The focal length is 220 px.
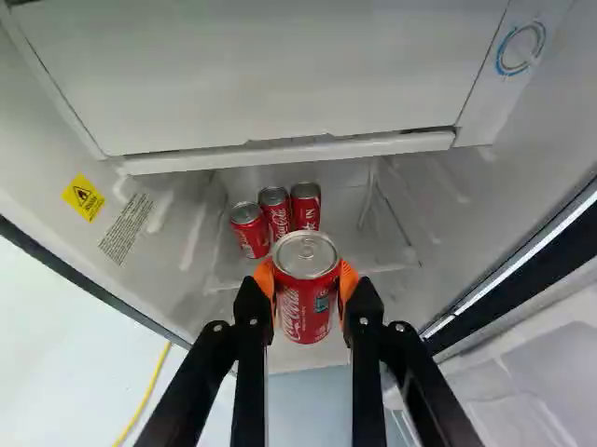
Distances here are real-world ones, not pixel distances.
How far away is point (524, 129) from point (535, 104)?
0.022 meters

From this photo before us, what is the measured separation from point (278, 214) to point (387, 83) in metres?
0.265

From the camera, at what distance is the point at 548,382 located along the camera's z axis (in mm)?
182

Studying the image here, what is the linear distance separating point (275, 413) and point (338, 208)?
57.6 centimetres

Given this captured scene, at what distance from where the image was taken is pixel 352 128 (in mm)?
206

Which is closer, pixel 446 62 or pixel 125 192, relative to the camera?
pixel 446 62

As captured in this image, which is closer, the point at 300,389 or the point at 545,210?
the point at 545,210

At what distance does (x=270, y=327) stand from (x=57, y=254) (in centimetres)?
17.9

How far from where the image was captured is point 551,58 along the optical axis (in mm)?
167

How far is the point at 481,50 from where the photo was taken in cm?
16.8

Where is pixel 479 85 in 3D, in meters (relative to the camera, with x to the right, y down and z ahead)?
(0.150, -0.130, 0.189)

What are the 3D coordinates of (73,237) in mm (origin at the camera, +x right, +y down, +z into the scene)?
(-184, 2, 171)

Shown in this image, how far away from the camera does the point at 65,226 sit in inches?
6.54

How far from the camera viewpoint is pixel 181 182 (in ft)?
1.117

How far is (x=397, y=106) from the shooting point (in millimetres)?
196

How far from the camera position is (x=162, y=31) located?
13.6 cm

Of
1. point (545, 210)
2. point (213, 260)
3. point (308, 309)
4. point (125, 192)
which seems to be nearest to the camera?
point (308, 309)

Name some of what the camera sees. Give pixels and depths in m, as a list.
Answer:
- fridge (288,154): 0.225 m
- red drink can (308,311): 0.151 m
